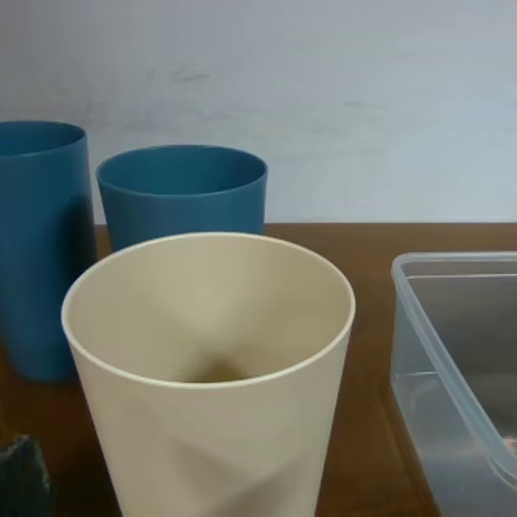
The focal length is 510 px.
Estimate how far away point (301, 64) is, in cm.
55.1
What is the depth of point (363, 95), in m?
0.574
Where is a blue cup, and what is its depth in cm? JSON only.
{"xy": [11, 172], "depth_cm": 27.9}
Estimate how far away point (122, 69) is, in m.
0.533
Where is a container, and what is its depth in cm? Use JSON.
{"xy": [486, 302], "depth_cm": 35.6}
